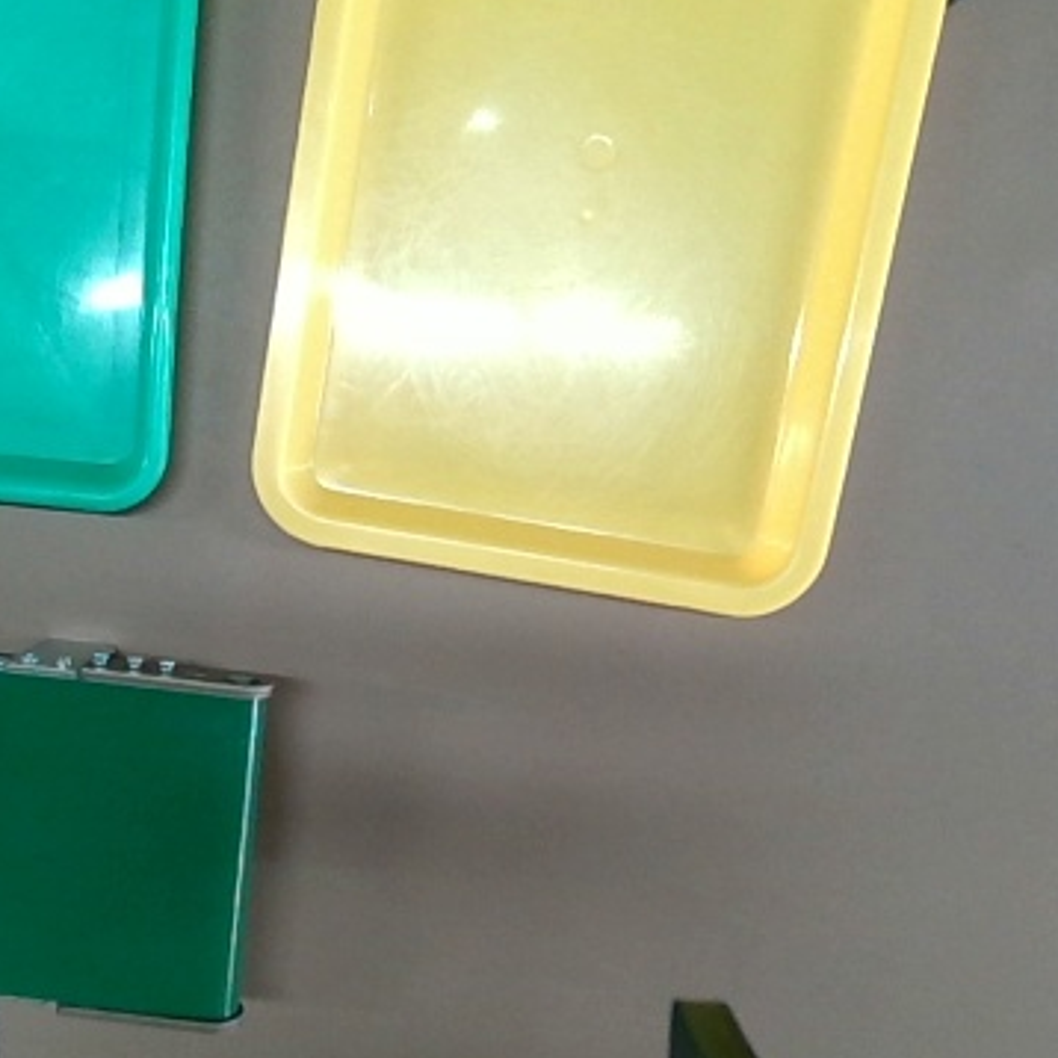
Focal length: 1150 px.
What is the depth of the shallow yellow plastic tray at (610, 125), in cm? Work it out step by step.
Actual size ≈ 26.2 cm
Edges: (296, 175), (887, 262)
Size in the image = √((887 - 296)² + (262 - 175)²) = 597 px
Depth = focal length · actual size / size in the image = 1150 · 26.2 / 597 = 50.5 cm
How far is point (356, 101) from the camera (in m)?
0.51
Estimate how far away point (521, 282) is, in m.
0.53
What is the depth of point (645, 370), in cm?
53.5
